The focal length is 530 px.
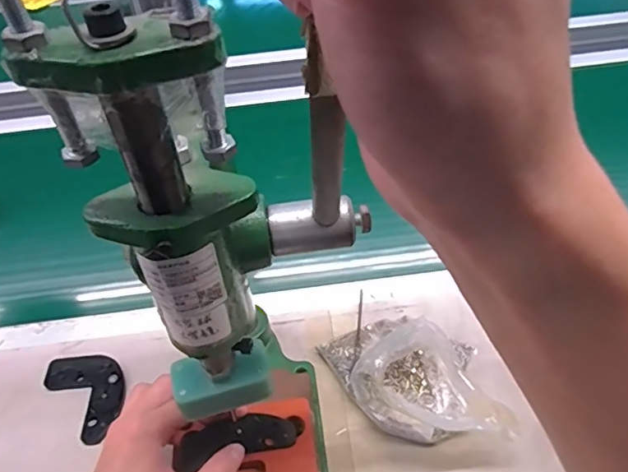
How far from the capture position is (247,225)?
0.882 feet

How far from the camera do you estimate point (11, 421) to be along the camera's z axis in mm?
473

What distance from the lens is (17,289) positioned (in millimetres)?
1124

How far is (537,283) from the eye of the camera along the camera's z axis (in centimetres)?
12.1

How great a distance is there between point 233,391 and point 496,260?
0.795 ft

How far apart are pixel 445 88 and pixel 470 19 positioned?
12 mm

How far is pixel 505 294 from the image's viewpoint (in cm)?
12.9

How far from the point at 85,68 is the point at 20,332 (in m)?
0.454

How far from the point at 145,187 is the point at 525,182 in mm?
161

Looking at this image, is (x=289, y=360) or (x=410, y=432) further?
(x=289, y=360)

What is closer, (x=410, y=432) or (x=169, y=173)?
(x=169, y=173)

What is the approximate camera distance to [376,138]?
0.105 m

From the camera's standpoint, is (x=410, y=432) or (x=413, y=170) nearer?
(x=413, y=170)

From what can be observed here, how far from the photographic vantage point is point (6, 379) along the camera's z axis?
0.504 m

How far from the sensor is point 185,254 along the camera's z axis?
235mm

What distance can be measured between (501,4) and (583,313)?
7.0 centimetres

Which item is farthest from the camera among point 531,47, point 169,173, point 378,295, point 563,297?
point 378,295

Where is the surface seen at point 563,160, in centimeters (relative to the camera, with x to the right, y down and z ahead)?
(5.2, -1.6, 11.1)

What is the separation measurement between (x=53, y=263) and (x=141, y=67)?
1.079 metres

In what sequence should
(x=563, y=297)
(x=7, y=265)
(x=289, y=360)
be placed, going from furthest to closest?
(x=7, y=265) > (x=289, y=360) > (x=563, y=297)

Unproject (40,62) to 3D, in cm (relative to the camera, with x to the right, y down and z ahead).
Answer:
(-9.1, -5.8, 17.8)

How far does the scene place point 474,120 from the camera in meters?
0.099

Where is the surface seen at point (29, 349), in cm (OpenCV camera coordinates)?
(-27.9, 11.1, 52.6)
